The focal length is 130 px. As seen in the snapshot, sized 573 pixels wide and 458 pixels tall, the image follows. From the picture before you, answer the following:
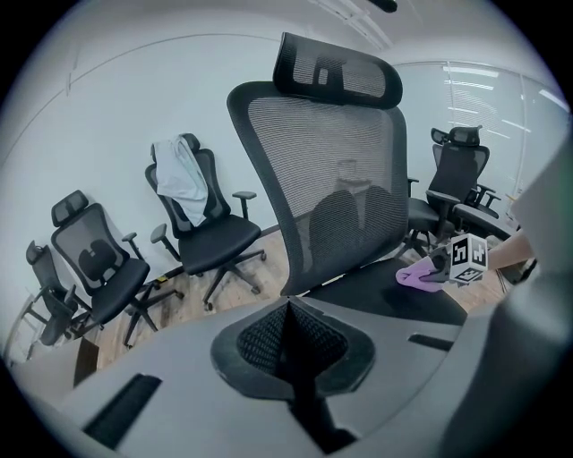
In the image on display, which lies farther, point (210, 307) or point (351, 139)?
point (210, 307)

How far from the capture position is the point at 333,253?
33.0 cm

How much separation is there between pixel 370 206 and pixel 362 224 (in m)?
0.054

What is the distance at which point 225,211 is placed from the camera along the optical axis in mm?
1047

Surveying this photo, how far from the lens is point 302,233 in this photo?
0.943ft

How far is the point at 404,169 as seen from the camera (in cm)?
32.7

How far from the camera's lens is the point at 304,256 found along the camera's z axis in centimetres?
30.0

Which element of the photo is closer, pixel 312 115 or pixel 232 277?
pixel 312 115

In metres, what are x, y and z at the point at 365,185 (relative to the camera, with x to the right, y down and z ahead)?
(0.205, -0.120, 0.309)

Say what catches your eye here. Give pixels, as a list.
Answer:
- cloth (416, 272)

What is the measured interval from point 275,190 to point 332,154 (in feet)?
0.520

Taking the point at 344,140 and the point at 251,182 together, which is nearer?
the point at 344,140

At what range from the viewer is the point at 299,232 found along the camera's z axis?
0.284 m

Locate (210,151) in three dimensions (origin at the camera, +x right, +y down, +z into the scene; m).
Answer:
(-0.587, -0.630, 0.886)

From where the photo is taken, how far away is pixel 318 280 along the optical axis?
0.338 metres

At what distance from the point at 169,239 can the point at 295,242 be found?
1.245 metres

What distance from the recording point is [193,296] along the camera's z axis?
3.034 ft

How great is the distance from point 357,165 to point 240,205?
3.669ft
